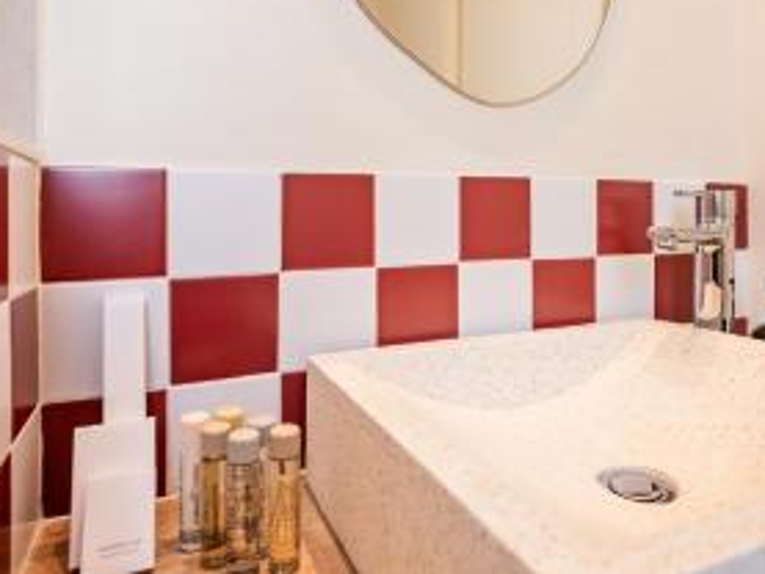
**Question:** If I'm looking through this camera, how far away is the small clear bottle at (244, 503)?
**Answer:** 18 inches

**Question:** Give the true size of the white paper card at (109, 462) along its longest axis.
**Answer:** 4 inches

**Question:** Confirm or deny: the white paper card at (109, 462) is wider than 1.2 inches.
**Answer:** yep

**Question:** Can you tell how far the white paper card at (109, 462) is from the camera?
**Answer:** 18 inches

